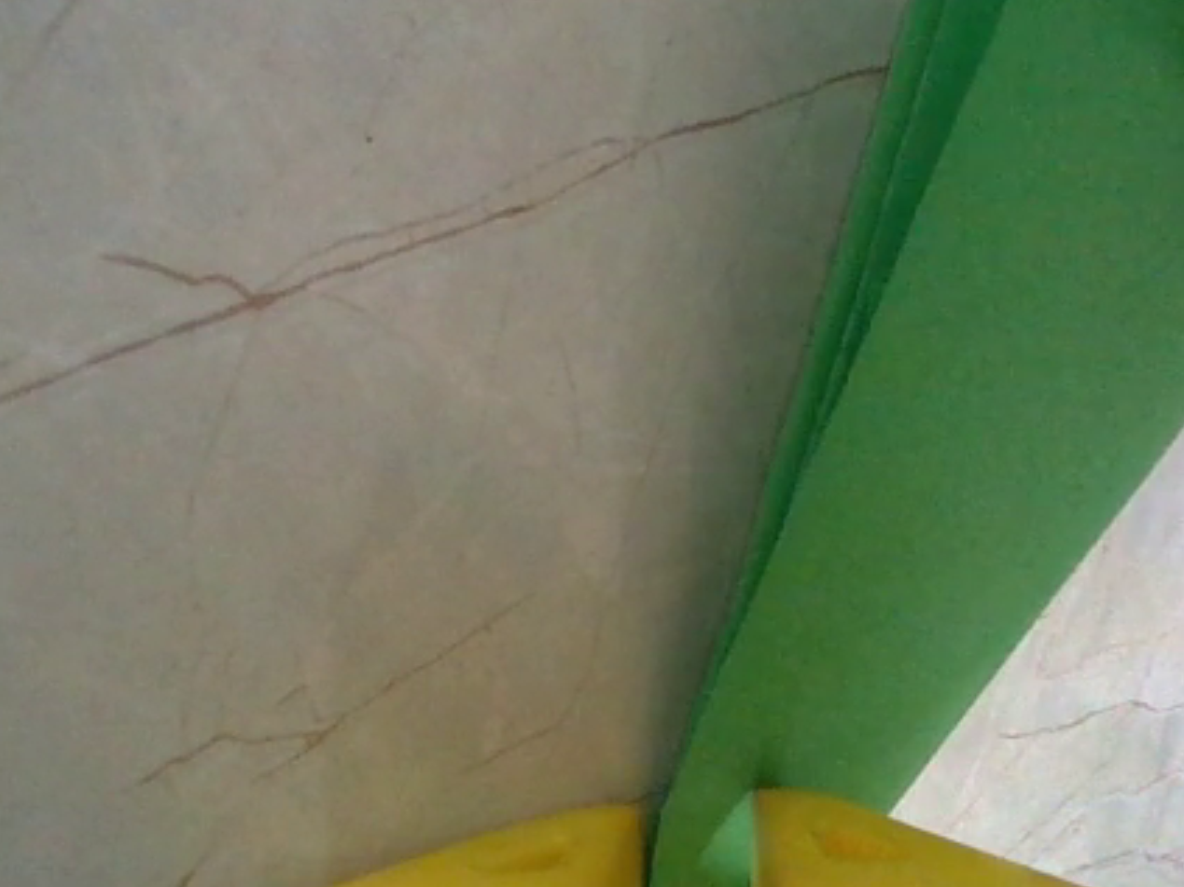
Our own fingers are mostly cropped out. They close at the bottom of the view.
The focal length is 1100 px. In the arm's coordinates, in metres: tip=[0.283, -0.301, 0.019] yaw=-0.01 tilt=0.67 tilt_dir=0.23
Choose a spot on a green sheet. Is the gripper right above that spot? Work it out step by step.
Green sheet: at (1123, 202)
Where the gripper would land: (685, 847)
Error right in the image ≈ 0.033 m
Error up in the image ≈ 0.052 m
Image right, in the arm's axes = (cos(yaw), sin(yaw)) = (cos(-0.01), sin(-0.01)) = (1.000, -0.010)
Image up, in the arm's axes = (-sin(yaw), cos(yaw)) = (0.010, 1.000)
Move = error right × image right + error up × image up = 0.033 × (1.000, -0.010) + 0.052 × (0.010, 1.000) = (0.034, 0.052) m
New position = tip + move = (0.283, -0.301) + (0.034, 0.052) = (0.317, -0.249) m
Distance to move = √(0.034² + 0.052²) = 0.062 m
Lined up (within 0.02 m)? 0.062 ≥ 0.02, so no
